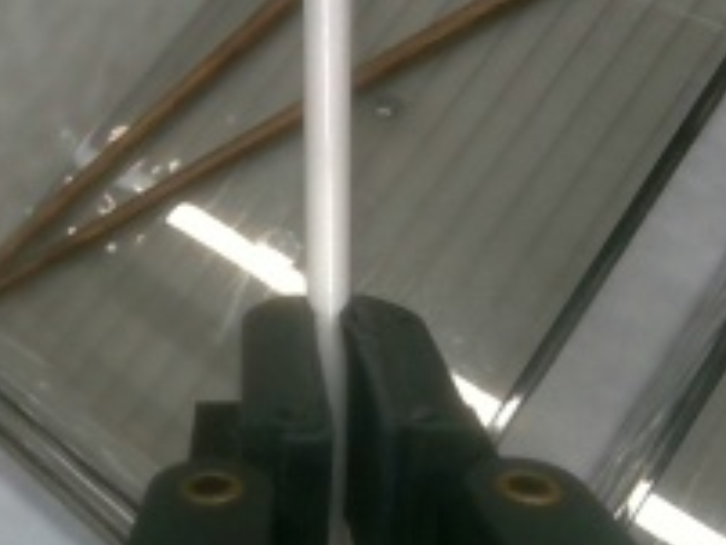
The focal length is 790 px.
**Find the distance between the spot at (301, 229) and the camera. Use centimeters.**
Its depth is about 22.3 centimeters.

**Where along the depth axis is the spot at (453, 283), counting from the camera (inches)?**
The camera is 8.5 inches from the spot at (453, 283).

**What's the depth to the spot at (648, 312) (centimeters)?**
20.9 centimeters or so.

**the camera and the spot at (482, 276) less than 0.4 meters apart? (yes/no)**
Yes

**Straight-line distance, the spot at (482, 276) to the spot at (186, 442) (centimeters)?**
I'd say 9.0 centimeters.

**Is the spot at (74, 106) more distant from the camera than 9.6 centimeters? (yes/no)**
Yes

